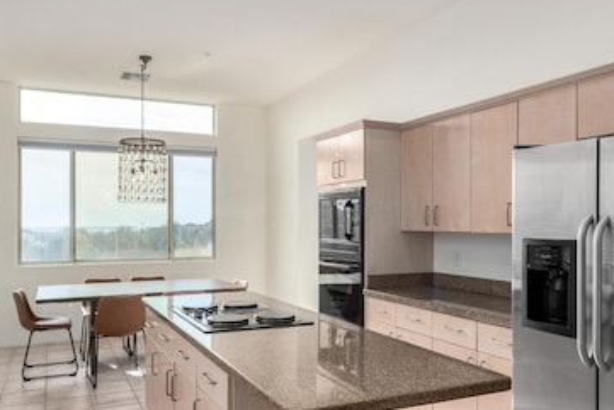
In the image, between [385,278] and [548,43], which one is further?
[385,278]

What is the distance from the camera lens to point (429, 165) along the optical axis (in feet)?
12.7

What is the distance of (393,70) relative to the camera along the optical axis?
4591mm

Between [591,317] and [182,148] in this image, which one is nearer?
[591,317]

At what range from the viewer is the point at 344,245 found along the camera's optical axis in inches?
167

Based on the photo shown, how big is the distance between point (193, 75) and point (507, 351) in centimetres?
412

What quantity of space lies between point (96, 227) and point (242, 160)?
2.03m

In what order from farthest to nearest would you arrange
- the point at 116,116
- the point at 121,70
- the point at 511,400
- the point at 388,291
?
the point at 116,116
the point at 121,70
the point at 388,291
the point at 511,400

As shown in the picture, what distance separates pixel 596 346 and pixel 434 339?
4.20 feet

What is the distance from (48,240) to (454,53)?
4.79 metres

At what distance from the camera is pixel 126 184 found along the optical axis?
4.89 m

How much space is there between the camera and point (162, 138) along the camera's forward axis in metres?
6.42

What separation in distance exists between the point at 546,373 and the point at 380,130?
2201mm

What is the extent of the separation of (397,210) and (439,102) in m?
0.86

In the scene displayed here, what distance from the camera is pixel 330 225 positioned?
4489mm

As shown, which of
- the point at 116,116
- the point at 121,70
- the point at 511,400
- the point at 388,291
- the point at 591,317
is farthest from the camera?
the point at 116,116

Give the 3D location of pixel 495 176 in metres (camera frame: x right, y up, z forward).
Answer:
(1.13, 0.17, 3.32)

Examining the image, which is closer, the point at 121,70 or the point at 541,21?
the point at 541,21

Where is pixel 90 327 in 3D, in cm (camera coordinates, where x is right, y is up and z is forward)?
(-190, -107, 451)

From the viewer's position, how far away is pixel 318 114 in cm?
581

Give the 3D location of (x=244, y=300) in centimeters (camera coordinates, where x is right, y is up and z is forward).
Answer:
(-38, -56, 312)

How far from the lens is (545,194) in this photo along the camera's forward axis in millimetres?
2458

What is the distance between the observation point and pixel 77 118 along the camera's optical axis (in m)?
6.12
